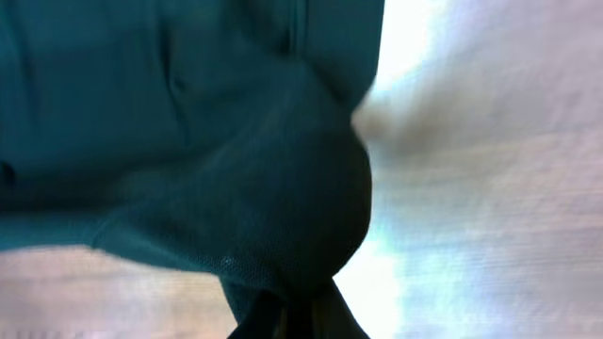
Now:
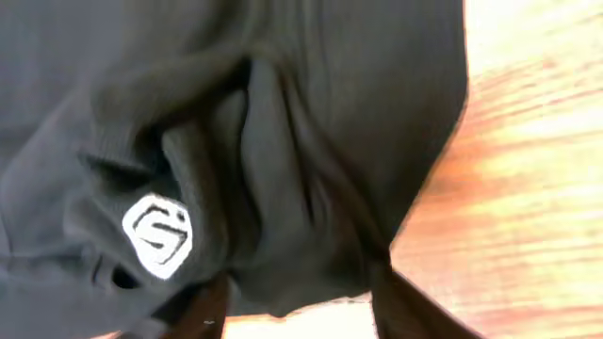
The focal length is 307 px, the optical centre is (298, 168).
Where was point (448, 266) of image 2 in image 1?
[407, 210]
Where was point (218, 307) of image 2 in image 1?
on the gripper
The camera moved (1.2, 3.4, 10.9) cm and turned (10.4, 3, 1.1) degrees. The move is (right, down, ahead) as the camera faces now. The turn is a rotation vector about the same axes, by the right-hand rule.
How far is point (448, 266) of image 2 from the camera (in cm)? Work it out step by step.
In image 1: (407, 210)
Lens distortion: small
With the camera's turn undone = (407, 210) rotated by (-10.4, -3, -1.1) degrees = (395, 266)
Parallax in x = 395 − 448 = -53 px
Pixels from centre = 395 − 298 = 97 px
Depth = (focal length × move right − pixels from centre × move ahead) ÷ parallax = (307 × 1.2 − 97 × 10.9) ÷ (-53) = (368.4 − 1057.3) ÷ (-53) = -688.9 ÷ (-53) = 13.0 cm
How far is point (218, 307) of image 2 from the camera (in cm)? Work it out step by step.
In image 1: it moves with the camera, so can't triangulate
Estimated depth ≈ 8.3 cm
